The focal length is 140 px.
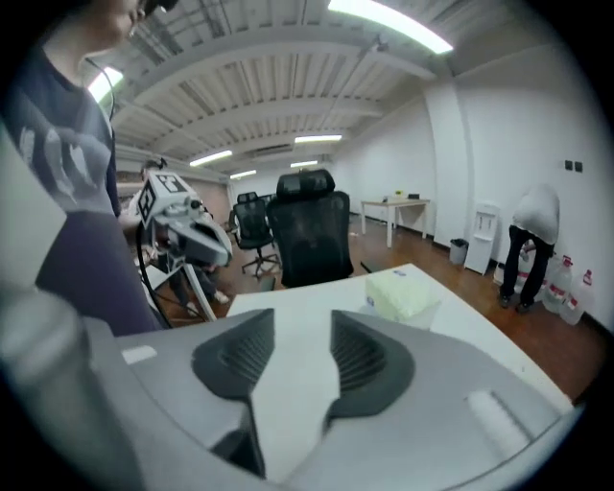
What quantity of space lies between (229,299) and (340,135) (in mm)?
4380

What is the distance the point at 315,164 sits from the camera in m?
5.106

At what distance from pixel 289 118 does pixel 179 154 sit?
112.82 inches

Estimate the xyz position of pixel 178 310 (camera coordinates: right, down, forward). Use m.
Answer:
(-1.689, 0.932, 1.472)

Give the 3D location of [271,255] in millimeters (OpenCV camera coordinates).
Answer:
(-565, 252, 2441)

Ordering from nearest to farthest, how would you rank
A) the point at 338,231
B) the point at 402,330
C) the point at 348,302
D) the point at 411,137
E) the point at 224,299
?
the point at 402,330 < the point at 348,302 < the point at 338,231 < the point at 224,299 < the point at 411,137

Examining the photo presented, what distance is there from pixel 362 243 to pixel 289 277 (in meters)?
2.169

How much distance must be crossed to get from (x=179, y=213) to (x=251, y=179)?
5593mm

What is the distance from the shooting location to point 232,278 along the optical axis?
2112mm

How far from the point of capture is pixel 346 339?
8.6 centimetres

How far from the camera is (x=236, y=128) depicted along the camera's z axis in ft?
8.150

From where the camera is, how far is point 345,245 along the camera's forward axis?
3.031 ft

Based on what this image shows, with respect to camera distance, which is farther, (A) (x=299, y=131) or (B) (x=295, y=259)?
(A) (x=299, y=131)

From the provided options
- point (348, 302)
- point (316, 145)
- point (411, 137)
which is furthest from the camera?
point (316, 145)

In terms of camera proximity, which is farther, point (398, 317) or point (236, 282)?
point (236, 282)

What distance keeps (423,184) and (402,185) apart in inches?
20.55

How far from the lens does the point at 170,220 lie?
0.579ft

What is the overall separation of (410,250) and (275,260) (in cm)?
222.3

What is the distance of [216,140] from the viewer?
268.8cm

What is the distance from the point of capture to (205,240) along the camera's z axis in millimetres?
188

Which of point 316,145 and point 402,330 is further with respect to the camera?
point 316,145

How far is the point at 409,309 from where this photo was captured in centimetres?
20.4

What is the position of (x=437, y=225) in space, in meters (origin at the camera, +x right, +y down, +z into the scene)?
(2.179, -0.247, 1.885)
